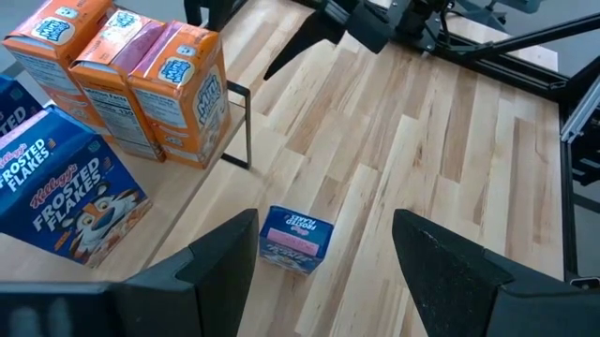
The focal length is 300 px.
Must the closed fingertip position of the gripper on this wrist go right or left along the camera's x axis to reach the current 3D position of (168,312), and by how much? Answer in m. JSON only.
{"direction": "left", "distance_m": 0.032}

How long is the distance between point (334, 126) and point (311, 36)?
0.325m

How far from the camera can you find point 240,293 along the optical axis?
8.6 cm

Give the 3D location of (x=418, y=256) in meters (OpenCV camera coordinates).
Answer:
(0.034, 0.024, 0.087)

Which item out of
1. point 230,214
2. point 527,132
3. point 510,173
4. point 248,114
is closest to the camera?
point 248,114

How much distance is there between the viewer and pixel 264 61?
604mm

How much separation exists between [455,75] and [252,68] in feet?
1.434

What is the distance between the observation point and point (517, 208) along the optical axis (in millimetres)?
520

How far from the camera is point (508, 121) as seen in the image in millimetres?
617

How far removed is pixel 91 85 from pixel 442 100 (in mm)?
601

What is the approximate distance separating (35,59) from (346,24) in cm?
22.7

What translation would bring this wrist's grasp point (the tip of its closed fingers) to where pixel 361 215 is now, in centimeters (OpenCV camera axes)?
(8.3, 5.1, 36.7)

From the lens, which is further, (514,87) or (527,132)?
(514,87)

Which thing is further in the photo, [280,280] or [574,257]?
[574,257]

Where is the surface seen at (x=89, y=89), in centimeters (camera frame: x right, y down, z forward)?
(-15.9, -6.1, 22.4)

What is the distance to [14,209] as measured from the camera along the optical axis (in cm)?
16.5

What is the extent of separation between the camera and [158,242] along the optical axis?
27.9 centimetres

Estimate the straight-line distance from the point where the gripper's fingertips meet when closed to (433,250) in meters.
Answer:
0.039

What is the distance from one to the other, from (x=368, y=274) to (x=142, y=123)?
34.9 cm

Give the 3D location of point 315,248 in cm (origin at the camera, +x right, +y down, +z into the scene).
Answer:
(1.4, 8.1, 31.6)

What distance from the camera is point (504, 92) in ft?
2.155

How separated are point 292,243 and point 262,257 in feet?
0.348

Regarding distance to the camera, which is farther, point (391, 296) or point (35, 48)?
point (391, 296)

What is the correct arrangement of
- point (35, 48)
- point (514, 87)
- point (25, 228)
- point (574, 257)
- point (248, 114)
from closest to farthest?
point (25, 228), point (35, 48), point (248, 114), point (574, 257), point (514, 87)

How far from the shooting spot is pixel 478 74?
26.46 inches

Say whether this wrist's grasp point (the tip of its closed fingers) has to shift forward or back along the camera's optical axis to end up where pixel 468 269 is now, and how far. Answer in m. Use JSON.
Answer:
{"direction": "back", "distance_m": 0.044}

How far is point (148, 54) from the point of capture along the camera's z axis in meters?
0.221
